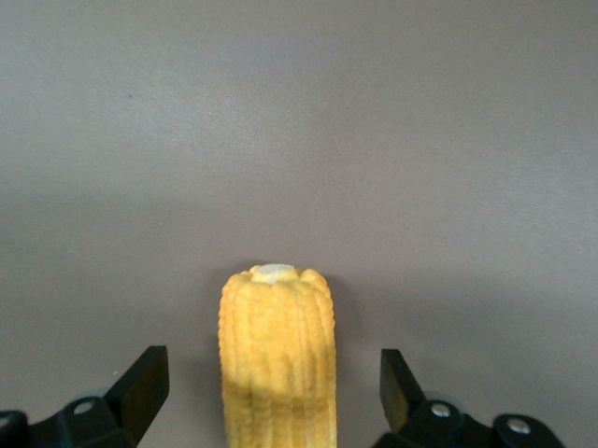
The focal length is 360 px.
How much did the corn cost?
Can't tell from the photo.

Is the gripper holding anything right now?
No, the gripper's jaws are open and not touching anything.

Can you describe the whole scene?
A piece of yellow corn on the cob lies on a plain grey surface, at the bottom of the view. The two black jaws of a gripper are open on either side of it. The rest of the surface is mostly empty, with some soft shadows.

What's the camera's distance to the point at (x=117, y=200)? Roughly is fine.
Estimated at 0.19 m.

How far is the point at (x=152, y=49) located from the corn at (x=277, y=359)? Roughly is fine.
About 0.16 m.

